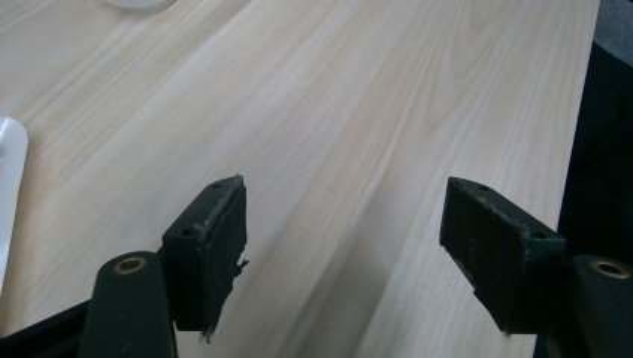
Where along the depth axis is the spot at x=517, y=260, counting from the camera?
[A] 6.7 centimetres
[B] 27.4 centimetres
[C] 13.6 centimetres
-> A
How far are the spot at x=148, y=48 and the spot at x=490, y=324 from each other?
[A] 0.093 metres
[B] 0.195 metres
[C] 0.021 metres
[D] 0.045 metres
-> B
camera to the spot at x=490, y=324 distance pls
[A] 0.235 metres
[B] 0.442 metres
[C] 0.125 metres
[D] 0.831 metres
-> C
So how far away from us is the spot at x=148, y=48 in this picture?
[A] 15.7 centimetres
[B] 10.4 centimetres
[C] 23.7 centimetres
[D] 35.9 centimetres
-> A
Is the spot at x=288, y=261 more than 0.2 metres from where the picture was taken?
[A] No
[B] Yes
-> A
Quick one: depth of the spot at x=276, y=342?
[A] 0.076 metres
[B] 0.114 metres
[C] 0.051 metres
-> B
